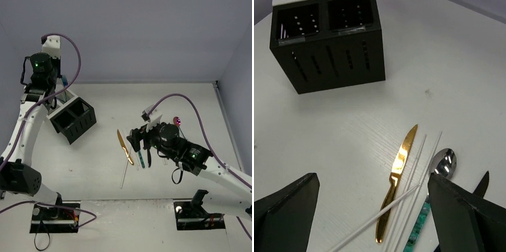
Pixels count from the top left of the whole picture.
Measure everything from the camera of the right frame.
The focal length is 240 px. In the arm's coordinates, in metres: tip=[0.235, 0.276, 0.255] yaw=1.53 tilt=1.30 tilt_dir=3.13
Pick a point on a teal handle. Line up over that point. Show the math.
Teal handle: at (413, 237)
Where the gripper would land: (388, 227)
Gap right in the image: about 0.037 m
Gap up in the image: about -0.016 m
Image right, in the arm's axes = (cos(yaw), sin(yaw)) = (cos(1.53), sin(1.53)) = (0.041, 0.999)
Image up, in the arm's axes = (-sin(yaw), cos(yaw)) = (-0.999, 0.041)
Move = gap right * image right + gap up * image up = 0.037 * (0.041, 0.999) + (-0.016) * (-0.999, 0.041) = (0.018, 0.036) m
New position = tip + move = (0.235, 0.276) + (0.018, 0.036) = (0.253, 0.312) m
Distance to move = sqrt(0.018^2 + 0.036^2) = 0.040 m
Lined up already (within 0.02 m)? 0.040 >= 0.02, so no
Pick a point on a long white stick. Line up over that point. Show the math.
Long white stick: at (362, 228)
Where the gripper would land: (388, 227)
Gap right in the image: about -0.041 m
Gap up in the image: about -0.001 m
Image right, in the arm's axes = (cos(yaw), sin(yaw)) = (cos(1.53), sin(1.53)) = (0.041, 0.999)
Image up, in the arm's axes = (-sin(yaw), cos(yaw)) = (-0.999, 0.041)
Move = gap right * image right + gap up * image up = -0.041 * (0.041, 0.999) + (-0.001) * (-0.999, 0.041) = (-0.001, -0.041) m
New position = tip + move = (0.235, 0.276) + (-0.001, -0.041) = (0.234, 0.235) m
Distance to move = sqrt((-0.001)^2 + (-0.041)^2) = 0.041 m
Lined up already (within 0.02 m)? 0.041 >= 0.02, so no
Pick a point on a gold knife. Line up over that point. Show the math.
Gold knife: at (399, 176)
Where the gripper would land: (388, 227)
Gap right in the image: about 0.021 m
Gap up in the image: about 0.083 m
Image right, in the arm's axes = (cos(yaw), sin(yaw)) = (cos(1.53), sin(1.53)) = (0.041, 0.999)
Image up, in the arm's axes = (-sin(yaw), cos(yaw)) = (-0.999, 0.041)
Move = gap right * image right + gap up * image up = 0.021 * (0.041, 0.999) + 0.083 * (-0.999, 0.041) = (-0.082, 0.024) m
New position = tip + move = (0.235, 0.276) + (-0.082, 0.024) = (0.153, 0.300) m
Distance to move = sqrt((-0.082)^2 + 0.024^2) = 0.085 m
Lined up already (within 0.02 m)? 0.085 >= 0.02, so no
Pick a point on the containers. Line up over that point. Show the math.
Containers: at (328, 58)
Where the gripper would land: (388, 227)
Gap right in the image: about -0.095 m
Gap up in the image: about 0.275 m
Image right, in the arm's axes = (cos(yaw), sin(yaw)) = (cos(1.53), sin(1.53)) = (0.041, 0.999)
Image up, in the arm's axes = (-sin(yaw), cos(yaw)) = (-0.999, 0.041)
Move = gap right * image right + gap up * image up = -0.095 * (0.041, 0.999) + 0.275 * (-0.999, 0.041) = (-0.279, -0.084) m
New position = tip + move = (0.235, 0.276) + (-0.279, -0.084) = (-0.044, 0.192) m
Distance to move = sqrt((-0.279)^2 + (-0.084)^2) = 0.291 m
Lined up already (within 0.02 m)? 0.291 >= 0.02, so no
